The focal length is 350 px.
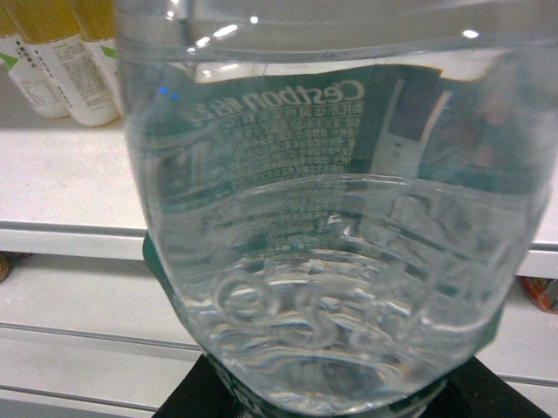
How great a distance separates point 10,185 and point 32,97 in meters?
0.115

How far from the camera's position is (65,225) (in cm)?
31.8

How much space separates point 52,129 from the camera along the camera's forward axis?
42.7cm

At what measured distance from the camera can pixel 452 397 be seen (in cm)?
6.8

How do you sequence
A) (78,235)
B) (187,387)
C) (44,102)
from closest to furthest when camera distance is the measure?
(187,387) < (78,235) < (44,102)

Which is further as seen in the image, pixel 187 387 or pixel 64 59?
pixel 64 59

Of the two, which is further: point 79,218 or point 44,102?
point 44,102

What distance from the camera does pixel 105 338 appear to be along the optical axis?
1.840 feet

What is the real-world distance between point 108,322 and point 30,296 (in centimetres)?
17.1

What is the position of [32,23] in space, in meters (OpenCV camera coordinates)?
(-0.238, -0.184, 0.325)

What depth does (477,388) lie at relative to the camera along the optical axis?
0.216 feet

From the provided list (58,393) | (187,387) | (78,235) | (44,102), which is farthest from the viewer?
(58,393)

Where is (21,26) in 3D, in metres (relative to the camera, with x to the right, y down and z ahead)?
(-0.252, -0.183, 0.330)

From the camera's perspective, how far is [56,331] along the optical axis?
0.574 meters

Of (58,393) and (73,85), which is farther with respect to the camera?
(58,393)

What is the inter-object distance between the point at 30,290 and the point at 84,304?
0.118 m

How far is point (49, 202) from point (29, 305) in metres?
0.383

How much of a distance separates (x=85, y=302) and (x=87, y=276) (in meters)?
0.055

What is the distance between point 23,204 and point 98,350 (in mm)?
317

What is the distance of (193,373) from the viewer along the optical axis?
7.3 cm

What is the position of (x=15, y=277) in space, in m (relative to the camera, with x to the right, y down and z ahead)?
(-0.506, 0.113, 0.645)

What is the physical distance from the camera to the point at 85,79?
1.205 feet

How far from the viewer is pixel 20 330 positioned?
58.3cm
